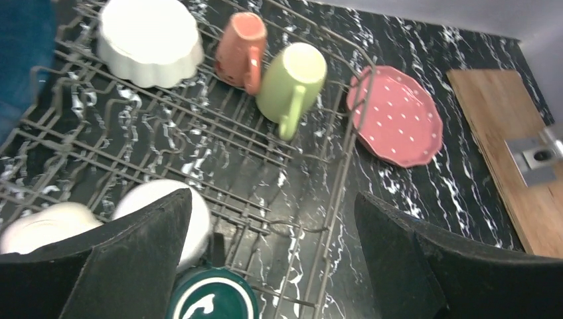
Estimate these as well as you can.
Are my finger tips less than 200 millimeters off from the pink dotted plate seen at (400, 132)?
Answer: No.
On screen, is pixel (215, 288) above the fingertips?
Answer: No.
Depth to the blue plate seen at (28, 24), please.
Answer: I'd estimate 313 millimeters.
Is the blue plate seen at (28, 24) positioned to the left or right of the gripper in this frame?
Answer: Pretty sure it's left.
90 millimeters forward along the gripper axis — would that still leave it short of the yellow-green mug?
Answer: Yes.
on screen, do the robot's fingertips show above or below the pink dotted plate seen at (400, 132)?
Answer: In the image, the robot's fingertips are below the pink dotted plate seen at (400, 132).
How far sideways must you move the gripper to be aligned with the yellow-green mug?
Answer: Should be 27 millimeters right.
